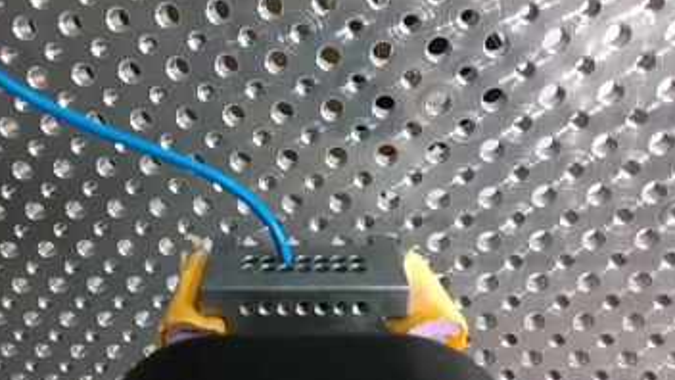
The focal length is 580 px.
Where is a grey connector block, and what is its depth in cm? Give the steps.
Pixel: (332, 294)
Edge pixels: (202, 287), (407, 284)
Apparent span = √((407 − 202)² + (287 − 284)²) = 205 px
Actual span ≈ 4.0 cm
Depth = focal length × actual span / apparent span = 580 × 4.0 / 205 = 11.3 cm
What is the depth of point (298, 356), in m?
0.084
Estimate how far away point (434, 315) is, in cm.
11.4
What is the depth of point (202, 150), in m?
0.242
